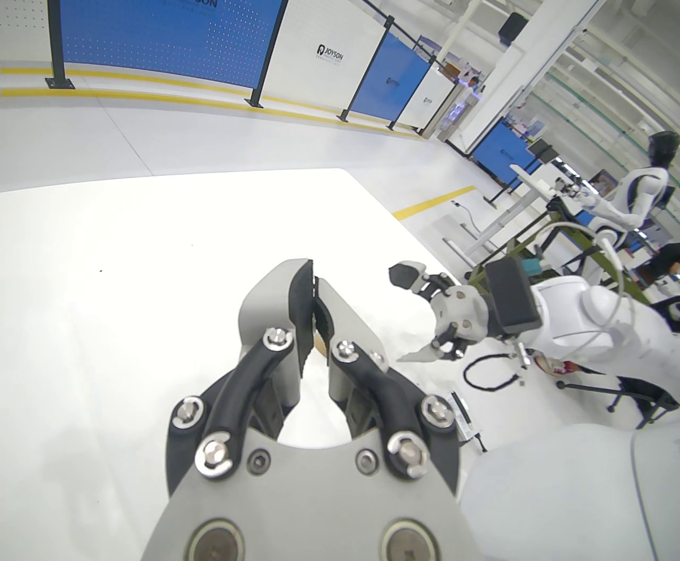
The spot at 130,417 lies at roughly 235 mm from the camera.
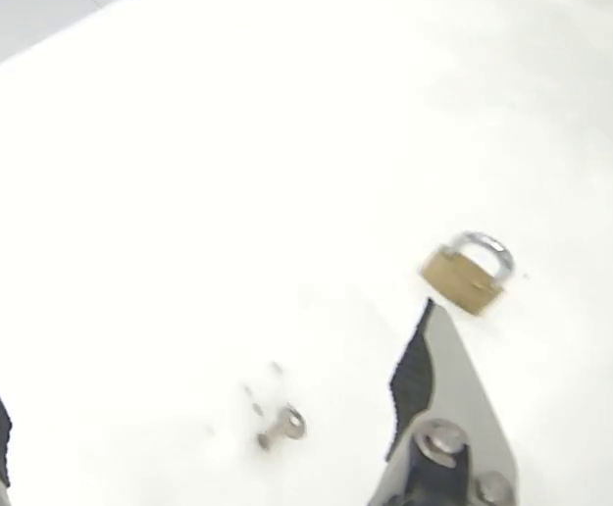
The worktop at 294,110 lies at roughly 400 mm from the camera.
